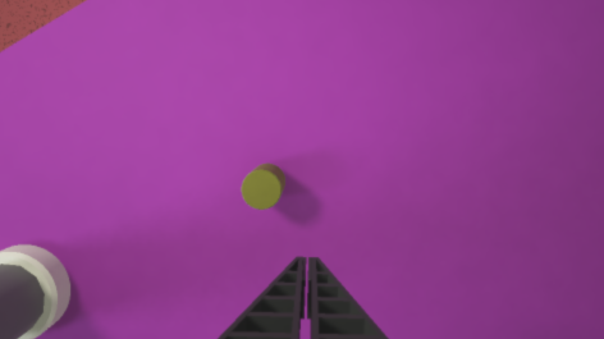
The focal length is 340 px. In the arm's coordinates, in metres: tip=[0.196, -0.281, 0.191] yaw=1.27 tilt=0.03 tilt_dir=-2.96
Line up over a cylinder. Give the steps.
Cylinder: at (264, 186)
Where the gripper would land: (312, 186)
Error right in the picture ≈ -0.041 m
Error up in the picture ≈ 0.008 m
Picture right, in the arm's axes = (cos(yaw), sin(yaw)) = (cos(1.27), sin(1.27)) = (0.296, 0.955)
Picture up, in the arm's axes = (-sin(yaw), cos(yaw)) = (-0.955, 0.296)
Move = error right × picture right + error up × picture up = -0.041 × (0.296, 0.955) + 0.008 × (-0.955, 0.296) = (-0.020, -0.037) m
New position = tip + move = (0.196, -0.281) + (-0.020, -0.037) = (0.176, -0.318) m
Length of the move = √((-0.020)² + (-0.037)²) = 0.042 m
Lined up to begin with (within 0.02 m)? 0.042 ≥ 0.02, so no
